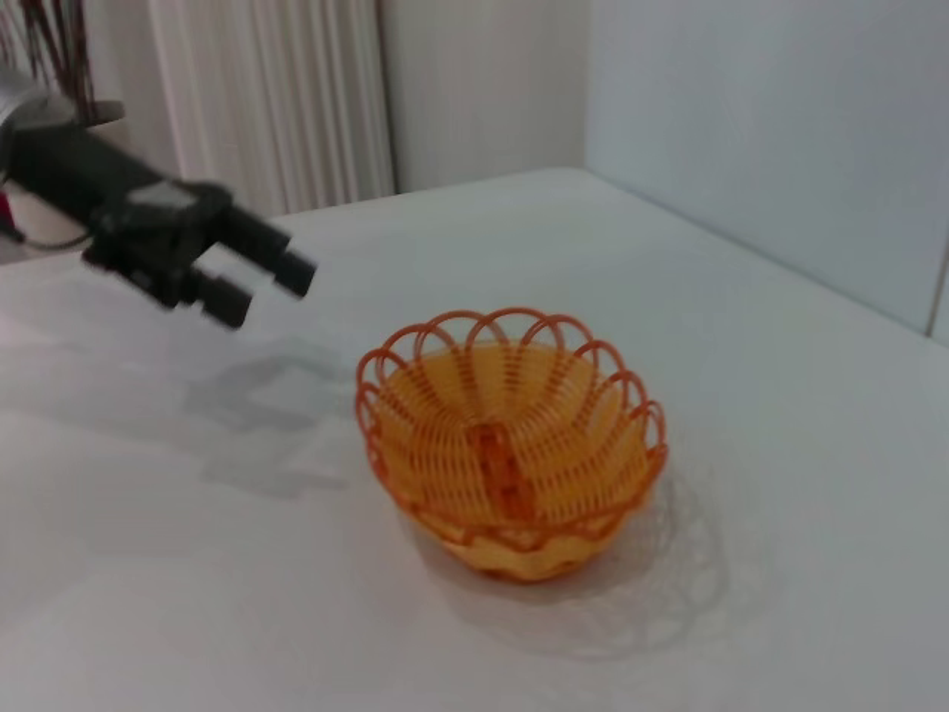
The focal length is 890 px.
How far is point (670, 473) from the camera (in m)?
0.406
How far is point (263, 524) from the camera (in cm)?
39.0
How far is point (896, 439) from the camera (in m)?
0.422
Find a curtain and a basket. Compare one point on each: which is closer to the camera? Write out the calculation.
Curtain: pixel (269, 104), depth ≈ 164.5 cm
Basket: pixel (512, 447), depth ≈ 42.3 cm
Depths: 42.3 < 164.5
Answer: basket
